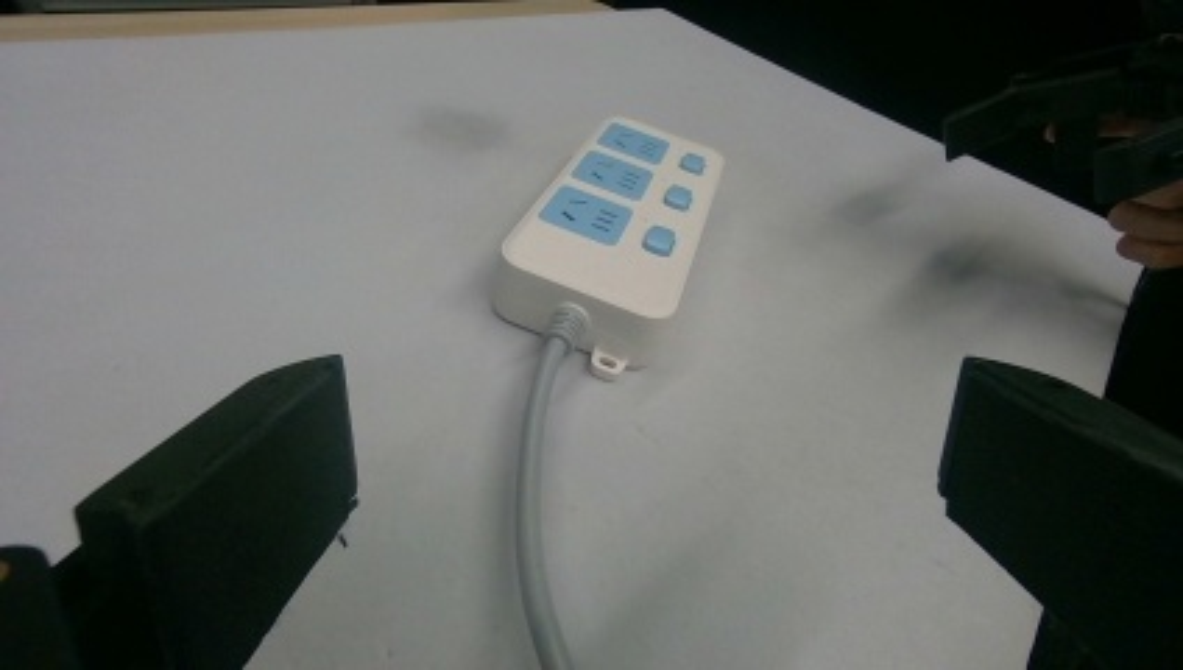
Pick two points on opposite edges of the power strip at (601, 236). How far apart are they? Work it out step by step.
True size ≈ 7.0 cm
Opposite edges: (536, 204), (685, 278)
Apparent size = sqrt((685 - 536)^2 + (278 - 204)^2) = 166 px
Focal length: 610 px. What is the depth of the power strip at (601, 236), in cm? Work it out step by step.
Distance = focal length * true size / apparent size = 610 * 7.0 / 166 = 25.7 cm
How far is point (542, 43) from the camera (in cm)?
48.6
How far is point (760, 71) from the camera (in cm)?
55.9
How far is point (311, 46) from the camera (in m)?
0.389
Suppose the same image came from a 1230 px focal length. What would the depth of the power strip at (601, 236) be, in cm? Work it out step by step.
Distance = focal length * true size / apparent size = 1230 * 7.0 / 166 = 51.9 cm
